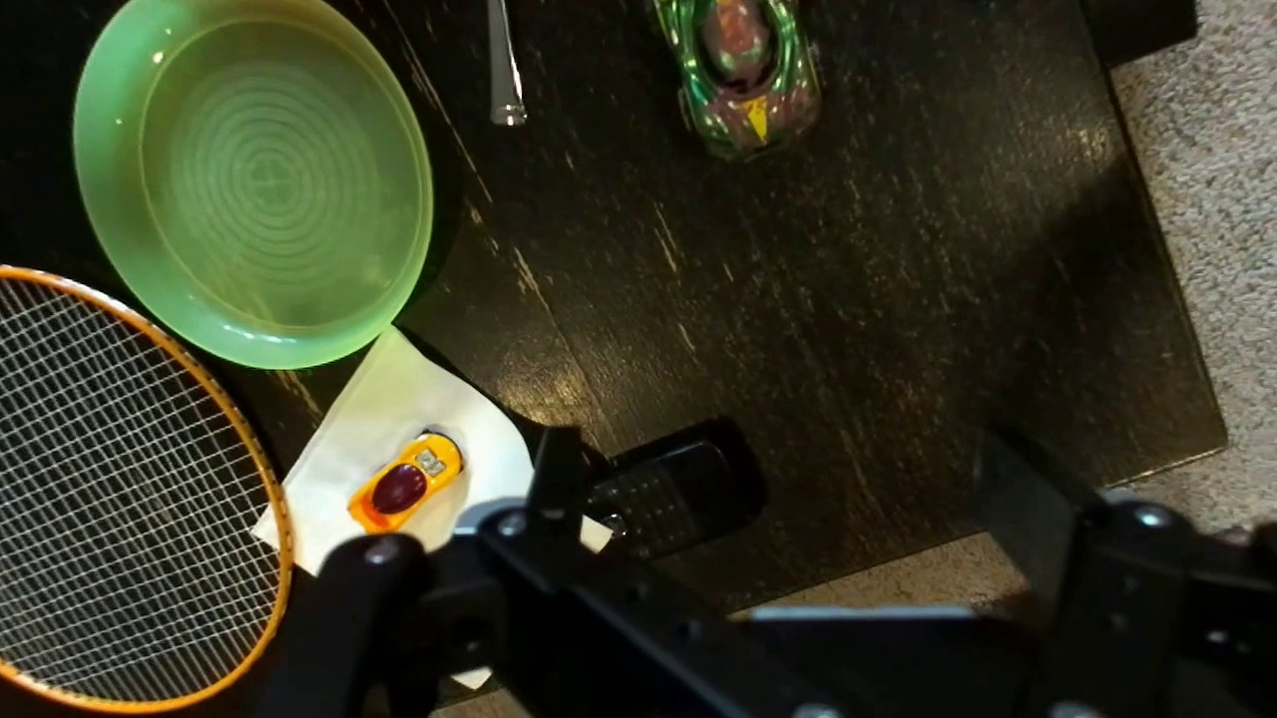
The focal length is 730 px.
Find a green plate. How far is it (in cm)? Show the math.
Location: (260, 185)
Endpoints: (78, 184), (432, 184)
Size in the image = 432 − 78 = 354 px
Physical size ≈ 18.3 cm
Depth = focal length × physical size ÷ size in the image = 730 × 18.3 ÷ 354 = 37.7 cm
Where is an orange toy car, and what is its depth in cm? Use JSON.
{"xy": [409, 484], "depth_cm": 39.8}
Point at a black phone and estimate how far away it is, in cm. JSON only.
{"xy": [689, 489], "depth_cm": 38.1}
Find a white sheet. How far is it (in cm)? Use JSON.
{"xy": [489, 438], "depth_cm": 39.6}
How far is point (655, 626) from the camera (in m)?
0.09
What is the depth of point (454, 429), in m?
0.40
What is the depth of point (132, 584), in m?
0.47
